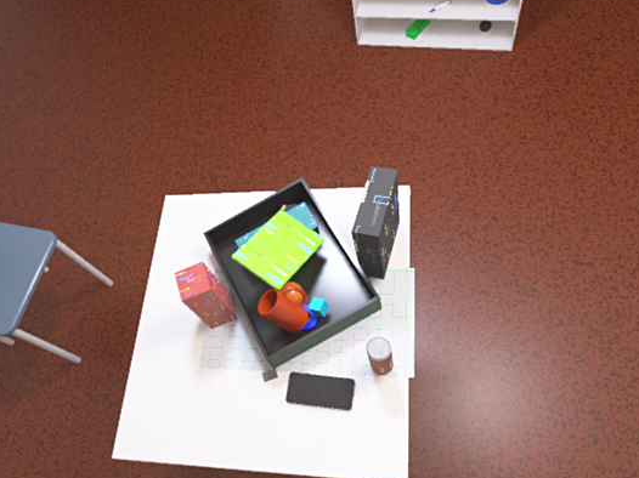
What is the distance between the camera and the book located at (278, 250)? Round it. around 1.3 meters
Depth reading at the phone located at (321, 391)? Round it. around 1.2 meters
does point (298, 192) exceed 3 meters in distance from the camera no
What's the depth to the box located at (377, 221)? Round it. around 1.1 meters
